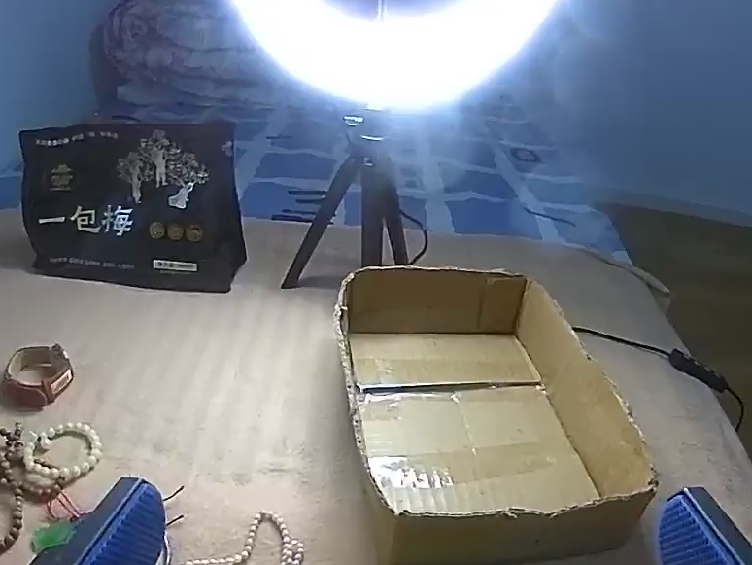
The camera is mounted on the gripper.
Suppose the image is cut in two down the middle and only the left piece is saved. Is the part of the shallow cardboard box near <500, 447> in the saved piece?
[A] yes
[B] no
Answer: B
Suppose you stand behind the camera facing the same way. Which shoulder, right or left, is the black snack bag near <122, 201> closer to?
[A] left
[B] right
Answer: A
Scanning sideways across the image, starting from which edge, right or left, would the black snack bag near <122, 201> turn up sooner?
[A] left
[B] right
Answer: A
